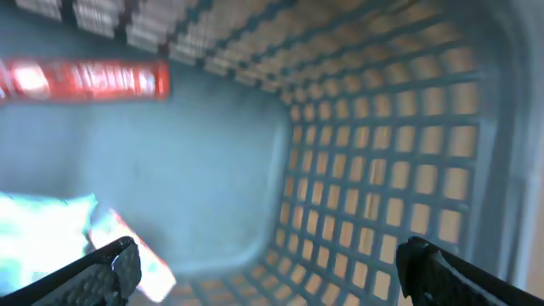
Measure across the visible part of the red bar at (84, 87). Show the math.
Actual size ≈ 3.5 cm
Opposite edges: (84, 102), (85, 61)
Size in pixels = √((85 − 84)² + (102 − 61)²) = 41 px
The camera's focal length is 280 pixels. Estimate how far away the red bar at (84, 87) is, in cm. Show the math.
Depth = focal length × actual size / size in pixels = 280 × 3.5 / 41 = 23.9 cm
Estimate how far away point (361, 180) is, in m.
0.28
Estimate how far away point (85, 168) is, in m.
0.24
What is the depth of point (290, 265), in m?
0.33
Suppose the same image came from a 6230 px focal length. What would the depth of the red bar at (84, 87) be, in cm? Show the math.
Depth = focal length × actual size / size in pixels = 6230 × 3.5 / 41 = 531.8 cm
